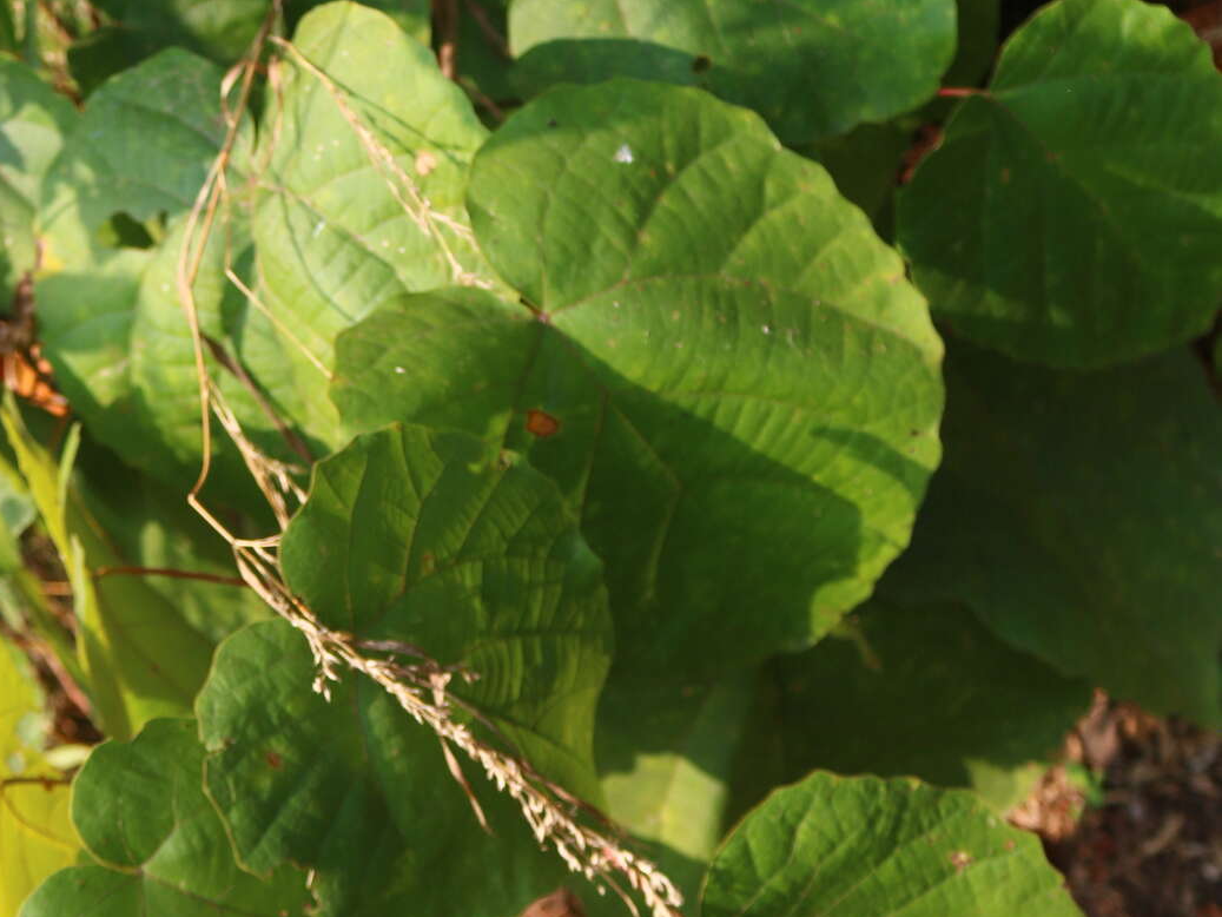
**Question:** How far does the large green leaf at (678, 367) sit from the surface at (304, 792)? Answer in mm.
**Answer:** 124 millimeters

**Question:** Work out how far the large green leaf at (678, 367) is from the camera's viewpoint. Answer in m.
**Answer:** 0.460 meters

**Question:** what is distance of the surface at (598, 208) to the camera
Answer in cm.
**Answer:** 45.7 centimeters

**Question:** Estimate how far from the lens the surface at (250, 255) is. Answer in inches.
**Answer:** 19.7 inches

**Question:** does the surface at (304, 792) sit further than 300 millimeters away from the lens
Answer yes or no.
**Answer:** yes

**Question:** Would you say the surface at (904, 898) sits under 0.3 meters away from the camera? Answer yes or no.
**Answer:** no

